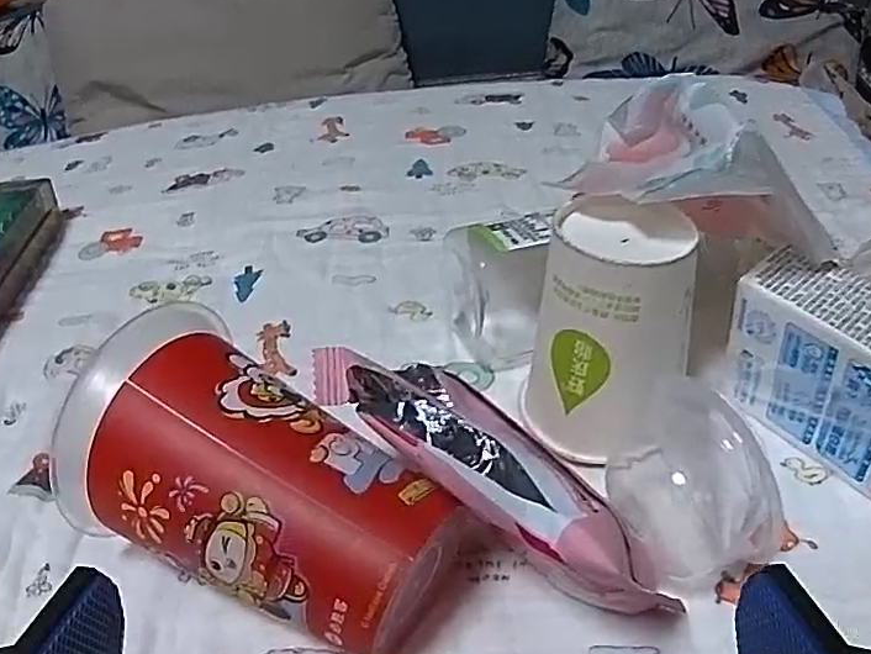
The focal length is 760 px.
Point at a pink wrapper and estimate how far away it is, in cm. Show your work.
Position in the image: (484, 480)
Endpoints: (472, 511), (531, 435)
Size in the image = √((531 - 472)² + (511 - 435)²) = 96 px
Physical size ≈ 2.7 cm
Depth = focal length · physical size / size in the image = 760 · 2.7 / 96 = 21.4 cm
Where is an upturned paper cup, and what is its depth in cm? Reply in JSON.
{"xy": [610, 321], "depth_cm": 25.3}
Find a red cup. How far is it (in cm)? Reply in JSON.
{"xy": [249, 509], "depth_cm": 20.5}
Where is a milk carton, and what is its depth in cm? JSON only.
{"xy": [855, 384], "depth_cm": 24.4}
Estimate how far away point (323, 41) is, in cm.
115.1
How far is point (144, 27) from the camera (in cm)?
110.3
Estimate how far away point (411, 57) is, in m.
1.286
